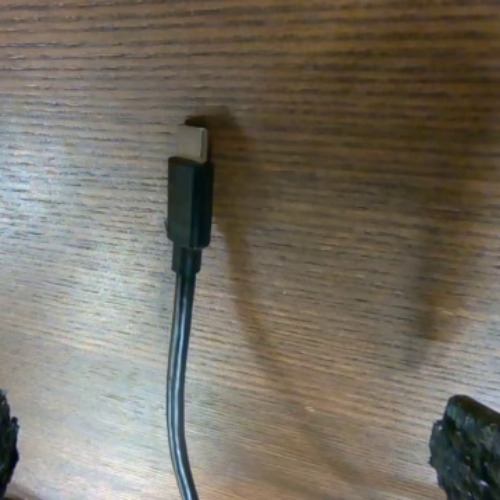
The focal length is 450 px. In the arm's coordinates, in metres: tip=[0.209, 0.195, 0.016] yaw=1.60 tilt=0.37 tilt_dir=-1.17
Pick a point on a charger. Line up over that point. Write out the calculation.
Charger: at (178, 363)
Going straight down, the gripper lands at: (266, 330)
Gap right in the image ≈ -0.017 m
Gap up in the image ≈ -0.004 m
Image right, in the arm's axes = (cos(yaw), sin(yaw)) = (cos(1.60), sin(1.60)) = (-0.029, 1.000)
Image up, in the arm's axes = (-sin(yaw), cos(yaw)) = (-1.000, -0.029)
Move = gap right × image right + gap up × image up = -0.017 × (-0.029, 1.000) + (-0.004) × (-1.000, -0.029) = (0.004, -0.017) m
Target = tip + move = (0.209, 0.195) + (0.004, -0.017) = (0.213, 0.178) m
Distance to move = √(0.004² + (-0.017)²) = 0.017 m
Already lined up (within 0.02 m)? 0.017 < 0.02, so yes
